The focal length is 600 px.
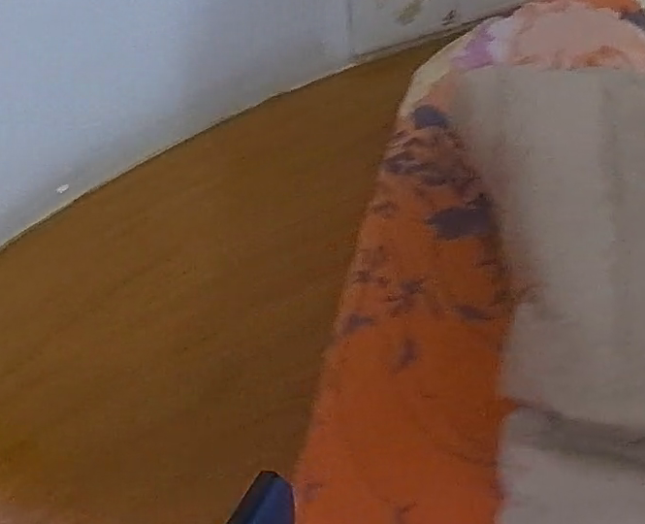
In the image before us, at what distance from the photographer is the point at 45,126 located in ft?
1.002

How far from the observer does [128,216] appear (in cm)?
32.3

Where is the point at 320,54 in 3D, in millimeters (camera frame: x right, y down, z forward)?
(-6, -135, 377)

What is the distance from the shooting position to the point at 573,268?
7.27 inches

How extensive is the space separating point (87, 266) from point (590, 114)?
252 mm

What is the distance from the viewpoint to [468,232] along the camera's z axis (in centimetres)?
26.3

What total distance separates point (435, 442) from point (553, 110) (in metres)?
0.136

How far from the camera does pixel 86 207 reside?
0.333 meters

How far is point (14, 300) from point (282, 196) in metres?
0.159

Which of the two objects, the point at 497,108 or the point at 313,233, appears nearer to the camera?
the point at 497,108

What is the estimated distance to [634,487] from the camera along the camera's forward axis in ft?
0.515

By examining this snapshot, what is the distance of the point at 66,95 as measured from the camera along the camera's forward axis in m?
0.303

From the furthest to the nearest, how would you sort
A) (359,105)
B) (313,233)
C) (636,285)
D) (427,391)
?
(359,105) → (313,233) → (427,391) → (636,285)

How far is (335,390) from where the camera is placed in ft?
0.710

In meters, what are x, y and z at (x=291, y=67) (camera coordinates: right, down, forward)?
(-0.024, -0.125, 0.374)

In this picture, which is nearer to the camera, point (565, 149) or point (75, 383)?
point (565, 149)

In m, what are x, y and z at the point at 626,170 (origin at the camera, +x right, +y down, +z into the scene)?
(0.108, -0.036, 0.195)

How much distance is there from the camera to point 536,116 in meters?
0.220

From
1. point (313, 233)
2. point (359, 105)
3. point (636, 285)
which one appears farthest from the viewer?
point (359, 105)

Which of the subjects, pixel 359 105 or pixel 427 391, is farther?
pixel 359 105

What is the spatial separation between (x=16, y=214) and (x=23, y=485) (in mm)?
162

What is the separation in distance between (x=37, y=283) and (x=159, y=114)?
11.9 centimetres

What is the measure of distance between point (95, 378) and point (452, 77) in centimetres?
24.1
